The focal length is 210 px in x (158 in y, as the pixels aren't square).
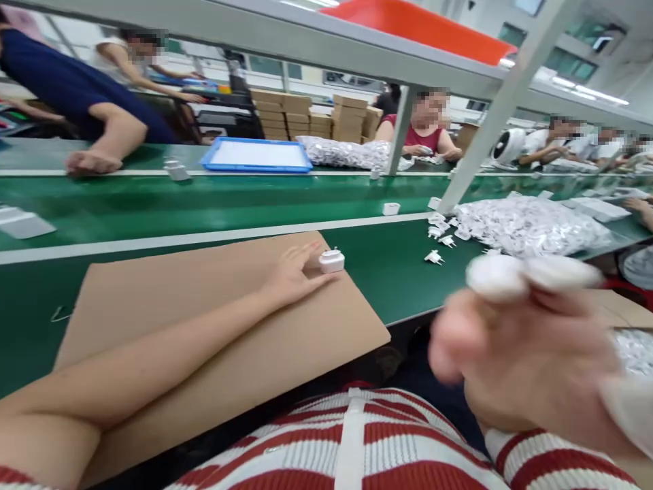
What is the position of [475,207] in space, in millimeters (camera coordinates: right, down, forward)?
(453, -159, 559)

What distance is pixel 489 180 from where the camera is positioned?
1258 mm

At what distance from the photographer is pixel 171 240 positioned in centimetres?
55.5

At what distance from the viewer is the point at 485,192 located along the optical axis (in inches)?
54.43

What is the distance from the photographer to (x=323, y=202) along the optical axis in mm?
766

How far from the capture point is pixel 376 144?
3.259 ft

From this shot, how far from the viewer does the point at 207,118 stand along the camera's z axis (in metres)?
2.454

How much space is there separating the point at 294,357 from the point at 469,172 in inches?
26.13

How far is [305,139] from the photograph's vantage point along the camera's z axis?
1.110 m

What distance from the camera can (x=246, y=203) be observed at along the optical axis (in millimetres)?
733

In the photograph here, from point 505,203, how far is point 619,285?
1253 millimetres

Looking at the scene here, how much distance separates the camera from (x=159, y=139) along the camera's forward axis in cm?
250.8

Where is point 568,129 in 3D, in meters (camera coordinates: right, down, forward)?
(1.472, -0.980, 0.959)

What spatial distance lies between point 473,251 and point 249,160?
92.3 centimetres

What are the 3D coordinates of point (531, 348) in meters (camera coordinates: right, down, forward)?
(0.101, 0.071, 0.081)
